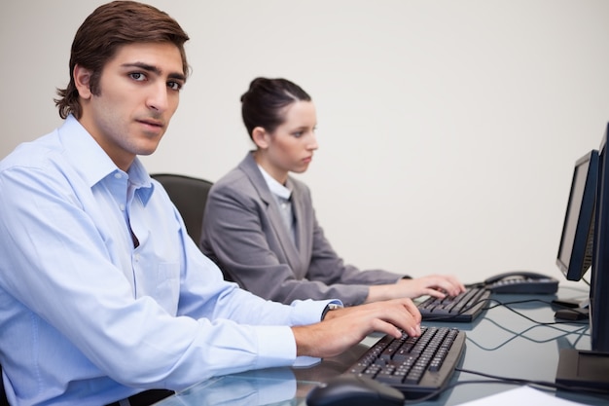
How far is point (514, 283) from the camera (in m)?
1.922
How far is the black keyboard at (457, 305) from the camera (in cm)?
151.6
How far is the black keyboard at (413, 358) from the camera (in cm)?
94.1
